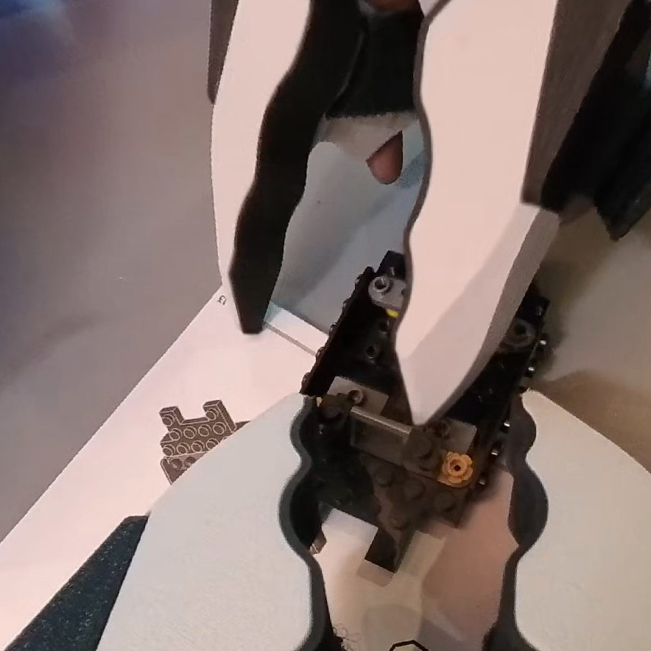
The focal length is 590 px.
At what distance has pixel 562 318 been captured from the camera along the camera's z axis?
0.161 meters

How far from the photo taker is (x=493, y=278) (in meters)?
0.118

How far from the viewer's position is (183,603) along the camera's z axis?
76 mm

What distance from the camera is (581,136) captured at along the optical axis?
4.30 inches

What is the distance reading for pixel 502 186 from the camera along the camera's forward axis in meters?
0.114

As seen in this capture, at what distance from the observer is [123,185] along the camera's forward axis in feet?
0.763

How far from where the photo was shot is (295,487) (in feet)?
0.318

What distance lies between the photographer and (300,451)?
4.18 inches

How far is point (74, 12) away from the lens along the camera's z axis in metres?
0.290

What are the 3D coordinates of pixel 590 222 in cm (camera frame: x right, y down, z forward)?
(7.9, -2.9, 17.5)
